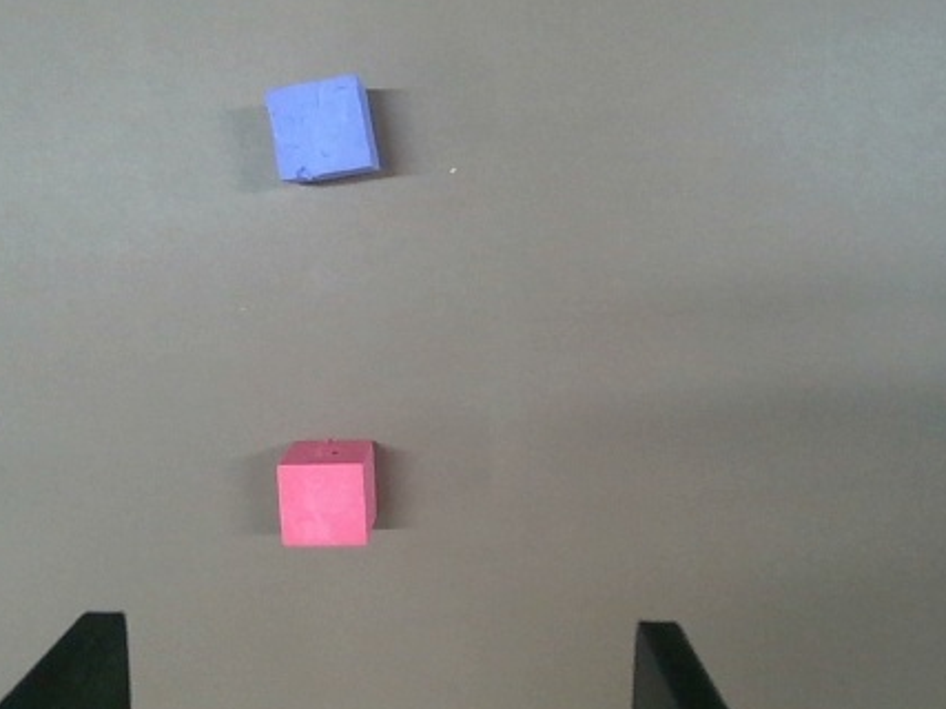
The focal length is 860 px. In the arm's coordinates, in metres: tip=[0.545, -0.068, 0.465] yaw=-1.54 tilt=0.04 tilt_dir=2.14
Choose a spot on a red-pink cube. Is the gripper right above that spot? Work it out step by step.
Red-pink cube: at (324, 477)
Where the gripper would land: (445, 358)
Gap right in the image: about -0.083 m
Gap up in the image: about -0.073 m
Image right, in the arm's axes = (cos(yaw), sin(yaw)) = (cos(-1.54), sin(-1.54)) = (0.031, -1.000)
Image up, in the arm's axes = (-sin(yaw), cos(yaw)) = (1.000, 0.031)
Move = gap right * image right + gap up * image up = -0.083 * (0.031, -1.000) + (-0.073) * (1.000, 0.031) = (-0.076, 0.081) m
Target = tip + move = (0.545, -0.068) + (-0.076, 0.081) = (0.469, 0.013) m
Length of the move = sqrt((-0.076)^2 + 0.081^2) = 0.111 m
Lined up (within 0.02 m)? 0.111 >= 0.02, so no
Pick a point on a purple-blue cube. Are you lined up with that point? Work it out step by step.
Purple-blue cube: at (324, 140)
Where the gripper would land: (445, 358)
Gap right in the image: about -0.073 m
Gap up in the image: about 0.152 m
Image right, in the arm's axes = (cos(yaw), sin(yaw)) = (cos(-1.54), sin(-1.54)) = (0.031, -1.000)
Image up, in the arm's axes = (-sin(yaw), cos(yaw)) = (1.000, 0.031)
Move = gap right * image right + gap up * image up = -0.073 * (0.031, -1.000) + 0.152 * (1.000, 0.031) = (0.150, 0.078) m
Target = tip + move = (0.545, -0.068) + (0.150, 0.078) = (0.695, 0.010) m
Length of the move = sqrt(0.150^2 + 0.078^2) = 0.169 m
Lined up (within 0.02 m)? 0.169 >= 0.02, so no
